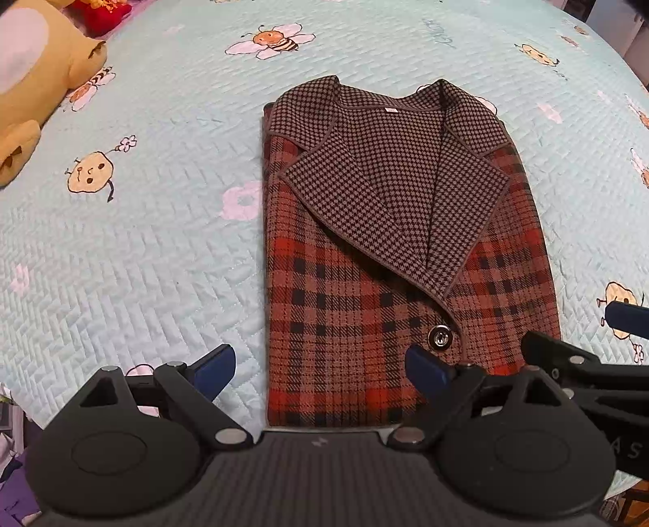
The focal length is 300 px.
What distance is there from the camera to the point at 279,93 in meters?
0.332

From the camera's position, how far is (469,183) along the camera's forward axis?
27.7 cm

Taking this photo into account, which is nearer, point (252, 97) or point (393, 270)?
point (393, 270)

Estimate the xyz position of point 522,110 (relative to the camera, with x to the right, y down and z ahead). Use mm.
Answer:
(306, -252, 328)

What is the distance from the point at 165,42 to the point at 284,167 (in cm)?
48.4

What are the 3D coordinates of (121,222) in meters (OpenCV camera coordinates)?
(-0.220, -0.062, 0.283)

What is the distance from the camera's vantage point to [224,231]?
0.907 feet

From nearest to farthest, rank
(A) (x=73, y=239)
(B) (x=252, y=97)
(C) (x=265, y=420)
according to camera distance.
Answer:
1. (C) (x=265, y=420)
2. (A) (x=73, y=239)
3. (B) (x=252, y=97)

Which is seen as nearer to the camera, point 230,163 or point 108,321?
point 108,321

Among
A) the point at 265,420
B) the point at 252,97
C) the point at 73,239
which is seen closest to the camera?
the point at 265,420

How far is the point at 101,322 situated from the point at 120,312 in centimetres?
2.8

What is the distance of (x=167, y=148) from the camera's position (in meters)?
0.312

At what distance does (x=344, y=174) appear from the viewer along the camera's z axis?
0.920ft

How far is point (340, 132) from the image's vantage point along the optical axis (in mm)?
306

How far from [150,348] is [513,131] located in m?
0.497

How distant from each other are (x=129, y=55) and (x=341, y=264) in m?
0.632

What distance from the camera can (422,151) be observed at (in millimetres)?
298

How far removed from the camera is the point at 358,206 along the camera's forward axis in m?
0.269

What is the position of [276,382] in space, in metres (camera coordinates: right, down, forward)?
(-0.032, 0.078, 0.218)

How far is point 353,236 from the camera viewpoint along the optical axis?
0.831ft

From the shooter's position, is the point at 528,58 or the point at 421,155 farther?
the point at 528,58

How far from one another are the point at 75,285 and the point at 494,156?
1.605 ft

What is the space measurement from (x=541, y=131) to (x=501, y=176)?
0.584 ft
